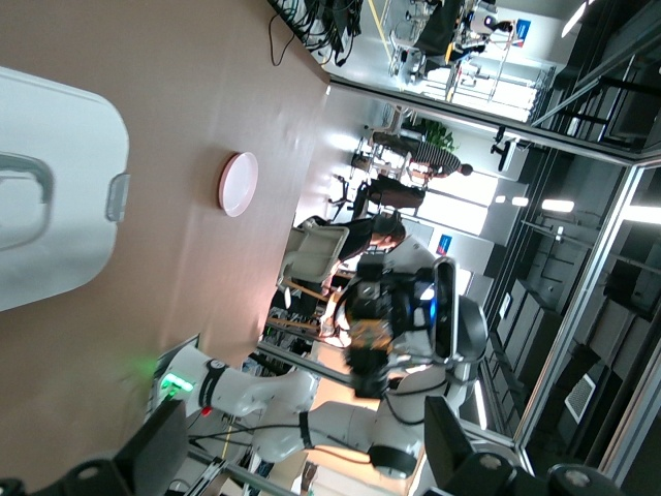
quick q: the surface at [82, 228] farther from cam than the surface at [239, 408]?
No

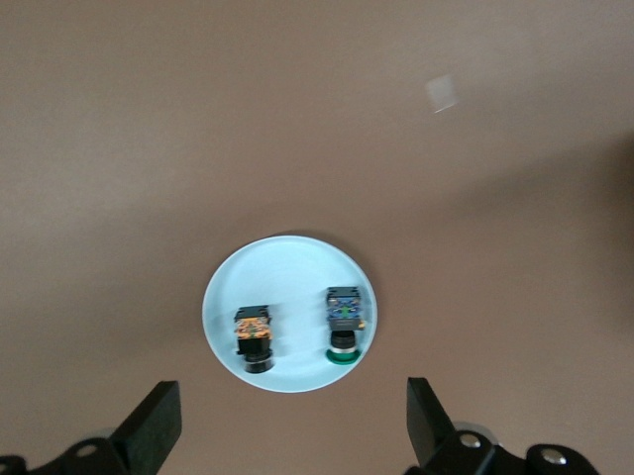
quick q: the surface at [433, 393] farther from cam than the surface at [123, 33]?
No

